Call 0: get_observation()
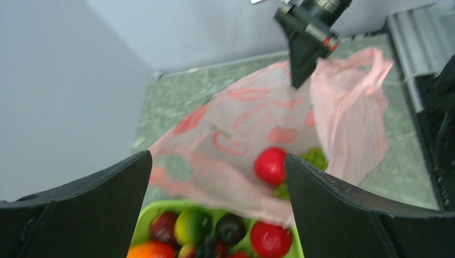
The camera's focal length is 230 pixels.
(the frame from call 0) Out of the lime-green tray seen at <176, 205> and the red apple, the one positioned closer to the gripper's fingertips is the red apple.
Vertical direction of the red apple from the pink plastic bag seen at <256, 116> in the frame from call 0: down
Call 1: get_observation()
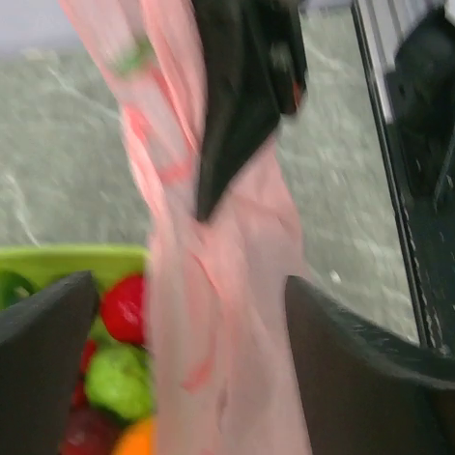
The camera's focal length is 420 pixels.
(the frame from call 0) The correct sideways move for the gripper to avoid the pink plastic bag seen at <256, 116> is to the left.
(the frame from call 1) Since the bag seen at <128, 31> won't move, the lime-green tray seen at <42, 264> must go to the right in the image to meet it.
